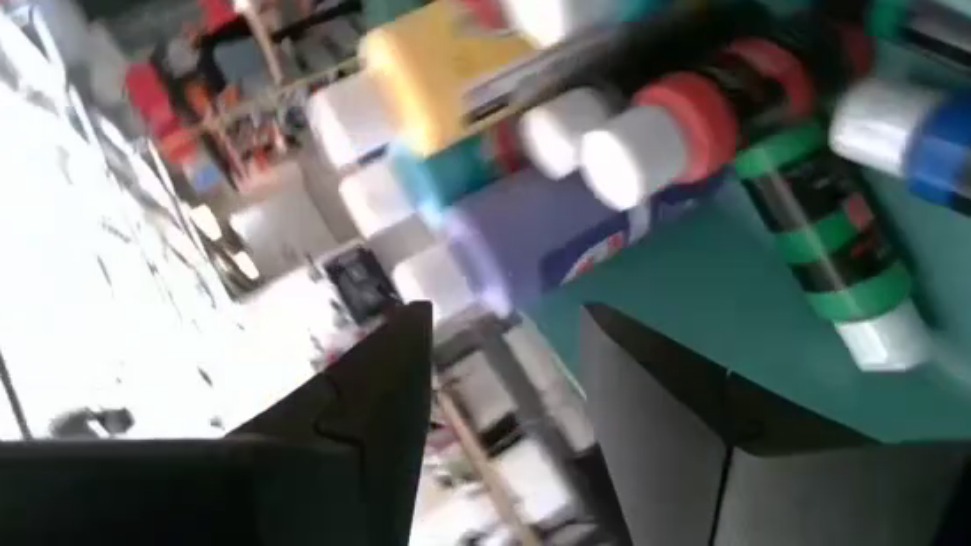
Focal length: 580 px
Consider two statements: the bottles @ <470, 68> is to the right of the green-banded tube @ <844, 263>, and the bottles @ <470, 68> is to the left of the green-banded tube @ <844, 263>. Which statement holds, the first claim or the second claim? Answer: the second claim
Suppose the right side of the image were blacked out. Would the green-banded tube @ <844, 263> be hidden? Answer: yes
